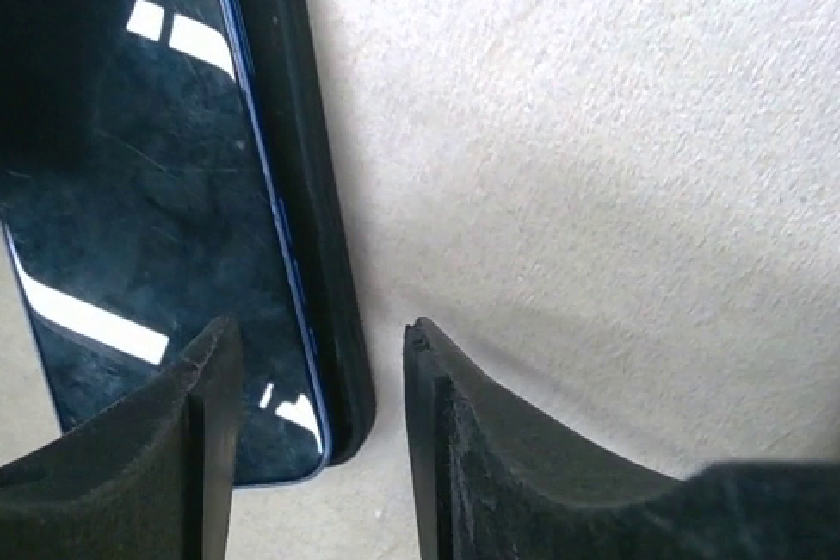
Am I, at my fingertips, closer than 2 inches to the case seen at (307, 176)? Yes
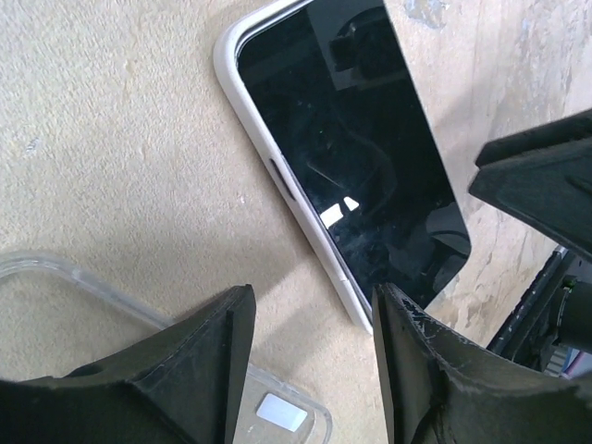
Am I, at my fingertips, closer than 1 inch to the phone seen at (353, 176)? No
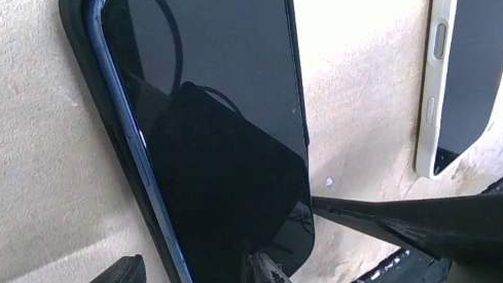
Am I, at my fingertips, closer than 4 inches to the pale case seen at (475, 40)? No
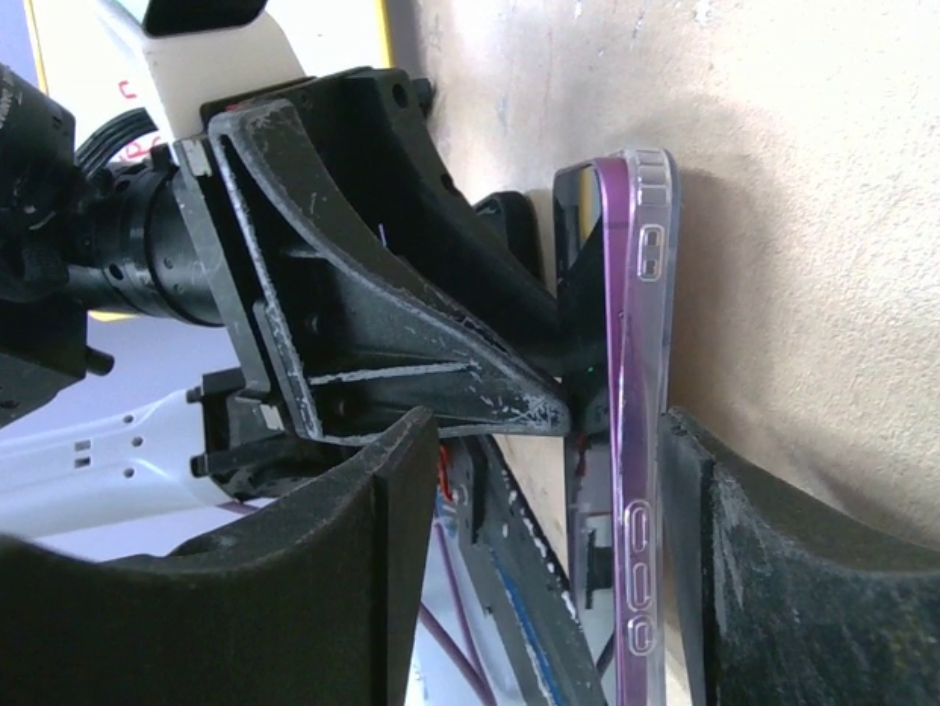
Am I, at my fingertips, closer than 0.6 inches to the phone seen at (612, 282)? No
